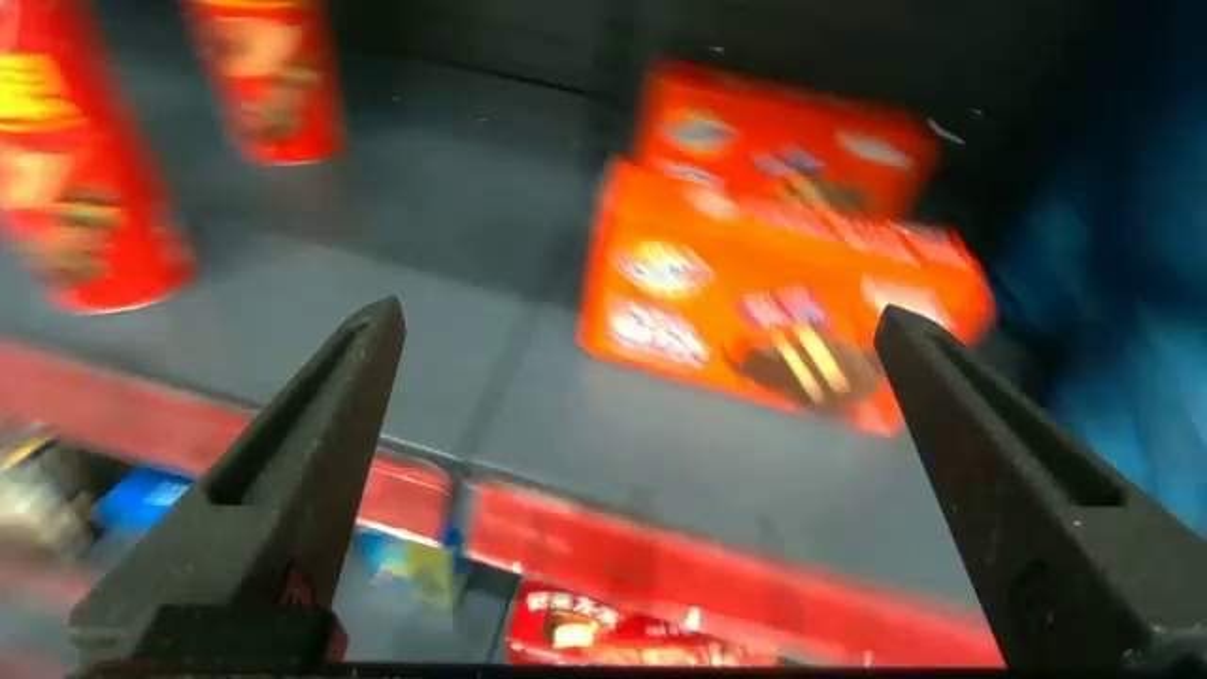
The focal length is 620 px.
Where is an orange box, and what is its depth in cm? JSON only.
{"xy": [744, 285], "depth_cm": 29.1}
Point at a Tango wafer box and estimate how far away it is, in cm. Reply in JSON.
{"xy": [568, 630], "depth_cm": 53.1}
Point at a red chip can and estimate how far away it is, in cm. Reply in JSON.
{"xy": [85, 208], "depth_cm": 30.8}
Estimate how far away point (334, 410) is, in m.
0.09
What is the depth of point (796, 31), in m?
0.43
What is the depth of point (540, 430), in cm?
31.4
